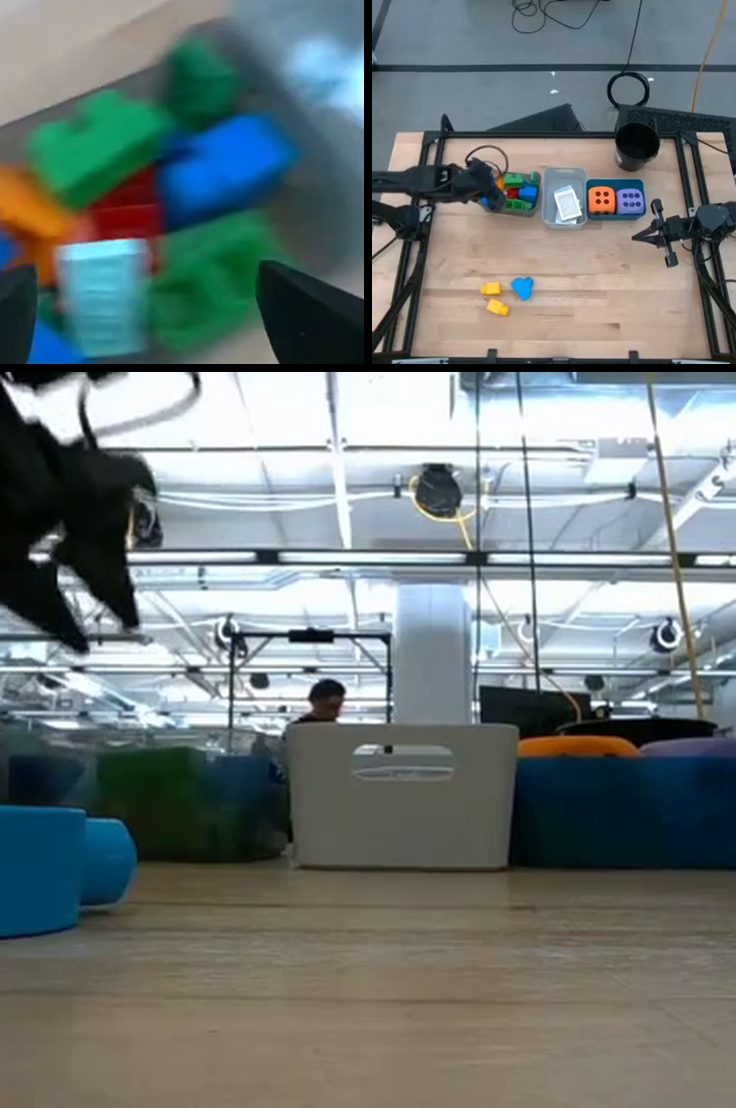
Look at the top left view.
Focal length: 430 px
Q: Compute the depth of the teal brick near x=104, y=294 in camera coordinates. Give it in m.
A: Around 0.181 m
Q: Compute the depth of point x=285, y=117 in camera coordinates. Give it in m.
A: Around 0.251 m
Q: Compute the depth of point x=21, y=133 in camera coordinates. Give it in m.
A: Around 0.259 m
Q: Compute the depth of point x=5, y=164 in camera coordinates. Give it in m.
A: Around 0.248 m
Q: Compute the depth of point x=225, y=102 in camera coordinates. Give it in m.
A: Around 0.247 m
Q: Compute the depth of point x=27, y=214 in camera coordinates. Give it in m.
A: Around 0.190 m
